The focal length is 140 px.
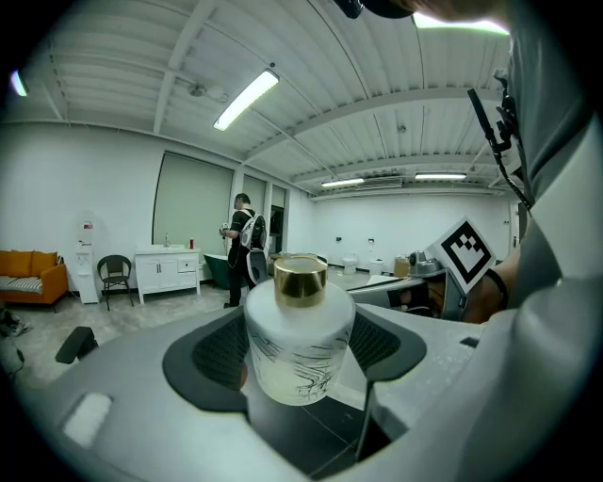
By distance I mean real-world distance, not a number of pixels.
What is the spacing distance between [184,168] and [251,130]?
60.25 inches

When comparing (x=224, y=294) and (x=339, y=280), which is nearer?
(x=224, y=294)

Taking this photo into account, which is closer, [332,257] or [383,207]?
[383,207]

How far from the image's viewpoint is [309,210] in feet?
18.018

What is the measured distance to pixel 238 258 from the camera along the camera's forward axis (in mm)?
1667

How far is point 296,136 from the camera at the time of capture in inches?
82.62

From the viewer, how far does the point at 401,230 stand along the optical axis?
12.868 ft

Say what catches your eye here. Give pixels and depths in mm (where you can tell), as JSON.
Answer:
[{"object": "gold cap", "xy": [300, 279], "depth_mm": 65}, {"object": "squat frosted-glass bottle", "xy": [300, 344]}]

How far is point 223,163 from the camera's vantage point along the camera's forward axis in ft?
9.202

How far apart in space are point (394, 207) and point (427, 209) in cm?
104.4

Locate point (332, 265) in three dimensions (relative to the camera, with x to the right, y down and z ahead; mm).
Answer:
(1228, 998, 5303)

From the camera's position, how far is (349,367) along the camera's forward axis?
404mm

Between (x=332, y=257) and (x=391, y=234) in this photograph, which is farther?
(x=332, y=257)

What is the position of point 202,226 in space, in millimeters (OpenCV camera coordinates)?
(-2057, -265, 2649)

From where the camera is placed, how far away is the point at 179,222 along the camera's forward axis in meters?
2.263

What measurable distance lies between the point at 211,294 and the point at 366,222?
15.642 ft

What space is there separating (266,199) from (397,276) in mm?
4216

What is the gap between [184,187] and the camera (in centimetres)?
226.8
